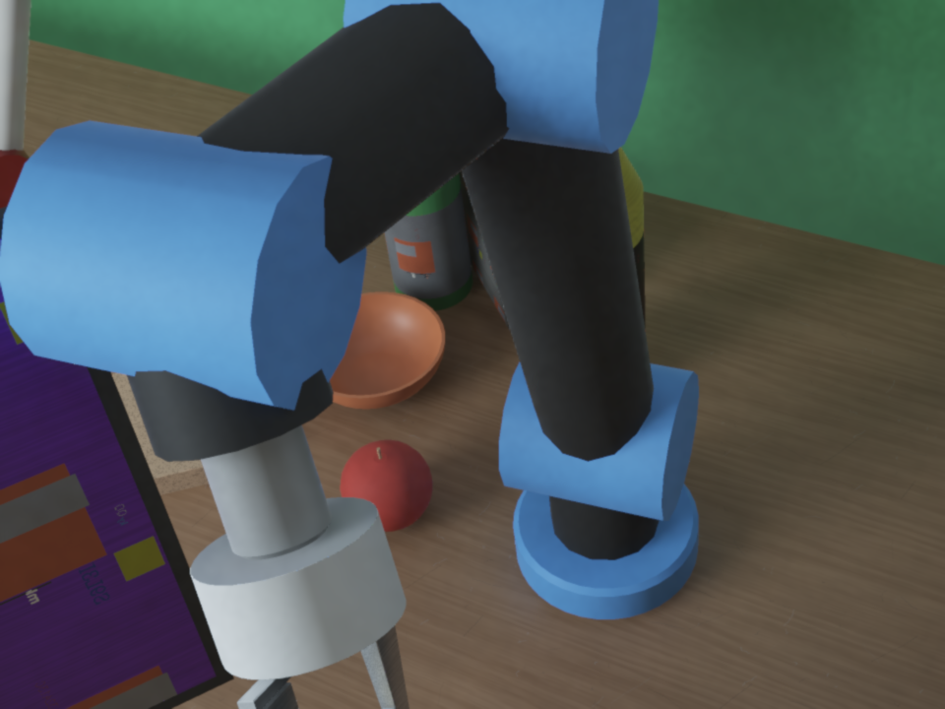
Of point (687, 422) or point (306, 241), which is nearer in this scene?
point (306, 241)

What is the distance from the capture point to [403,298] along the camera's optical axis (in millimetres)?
1176

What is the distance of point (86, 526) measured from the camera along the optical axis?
27.27 inches

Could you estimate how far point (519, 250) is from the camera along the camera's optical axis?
69.3cm

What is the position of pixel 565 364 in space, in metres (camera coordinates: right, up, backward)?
(0.052, -0.006, -0.783)

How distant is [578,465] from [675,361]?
28.1cm

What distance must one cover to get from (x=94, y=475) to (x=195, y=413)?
0.513 ft

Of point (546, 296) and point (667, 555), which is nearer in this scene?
point (546, 296)

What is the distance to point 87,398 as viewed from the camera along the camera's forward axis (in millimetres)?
644

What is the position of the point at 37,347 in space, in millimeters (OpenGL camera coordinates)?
(-173, 3, -559)

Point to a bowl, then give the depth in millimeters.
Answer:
[388, 352], 1181 millimeters

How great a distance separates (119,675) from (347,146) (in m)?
0.374

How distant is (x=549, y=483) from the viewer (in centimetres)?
90.9

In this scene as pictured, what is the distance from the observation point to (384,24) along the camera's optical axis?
56.4 centimetres

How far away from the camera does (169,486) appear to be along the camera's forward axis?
1094 mm

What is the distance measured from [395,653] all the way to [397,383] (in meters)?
0.517

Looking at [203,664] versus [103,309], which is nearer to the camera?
[103,309]

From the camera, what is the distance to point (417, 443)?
1111 millimetres
